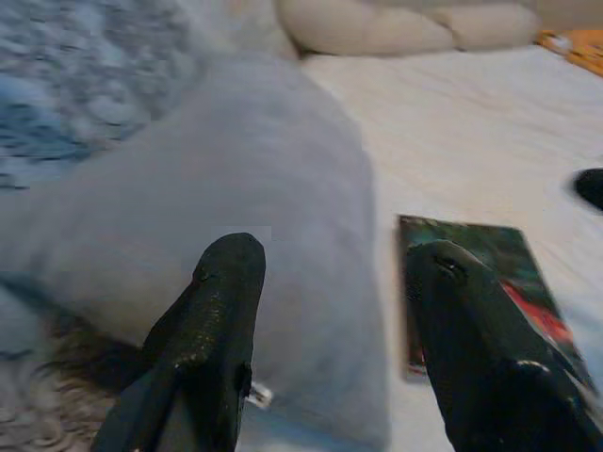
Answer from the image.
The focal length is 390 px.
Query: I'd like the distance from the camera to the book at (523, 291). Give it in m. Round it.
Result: It's 0.37 metres away.
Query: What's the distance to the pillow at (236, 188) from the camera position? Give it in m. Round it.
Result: 0.24 metres, roughly.
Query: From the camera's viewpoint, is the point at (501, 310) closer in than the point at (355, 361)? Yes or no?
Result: Yes
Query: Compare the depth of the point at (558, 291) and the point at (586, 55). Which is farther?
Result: I think the point at (586, 55).
